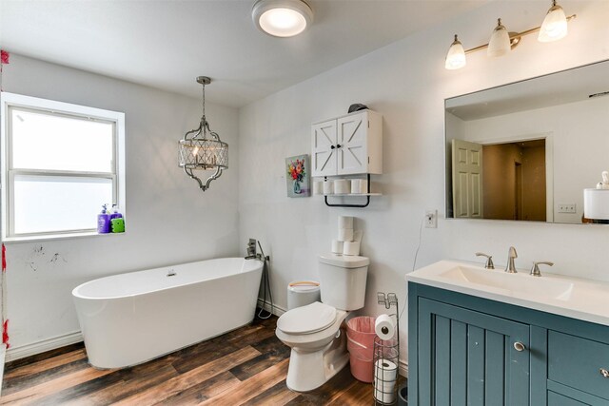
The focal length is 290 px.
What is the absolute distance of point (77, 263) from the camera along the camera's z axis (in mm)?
2576

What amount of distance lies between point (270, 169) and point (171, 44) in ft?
4.90

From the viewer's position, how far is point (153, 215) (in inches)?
119

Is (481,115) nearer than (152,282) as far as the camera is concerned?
Yes

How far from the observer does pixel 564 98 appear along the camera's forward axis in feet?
4.80

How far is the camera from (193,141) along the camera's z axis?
106 inches

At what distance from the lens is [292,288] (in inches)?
102

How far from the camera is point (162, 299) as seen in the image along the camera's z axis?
2.31 meters

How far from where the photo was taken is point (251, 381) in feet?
6.72

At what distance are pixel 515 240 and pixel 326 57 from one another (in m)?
1.85

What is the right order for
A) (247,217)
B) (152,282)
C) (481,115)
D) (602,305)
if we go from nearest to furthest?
(602,305) → (481,115) → (152,282) → (247,217)

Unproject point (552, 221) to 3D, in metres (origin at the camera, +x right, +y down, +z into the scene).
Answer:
(1.28, 0.09, 1.49)

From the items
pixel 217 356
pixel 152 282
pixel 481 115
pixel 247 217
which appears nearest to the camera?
pixel 481 115

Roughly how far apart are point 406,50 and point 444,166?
90 centimetres

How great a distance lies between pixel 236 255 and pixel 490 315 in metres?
2.96

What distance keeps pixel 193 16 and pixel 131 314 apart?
6.98ft

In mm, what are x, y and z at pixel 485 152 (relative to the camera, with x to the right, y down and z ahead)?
(1090, -303, 1738)

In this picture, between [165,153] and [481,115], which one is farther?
[165,153]

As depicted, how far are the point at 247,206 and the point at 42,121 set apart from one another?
2.09 metres

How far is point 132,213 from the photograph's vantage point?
289 centimetres

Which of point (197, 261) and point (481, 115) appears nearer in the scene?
point (481, 115)

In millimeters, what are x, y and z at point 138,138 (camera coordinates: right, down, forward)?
(-1683, -656, 2930)

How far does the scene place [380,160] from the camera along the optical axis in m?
2.18
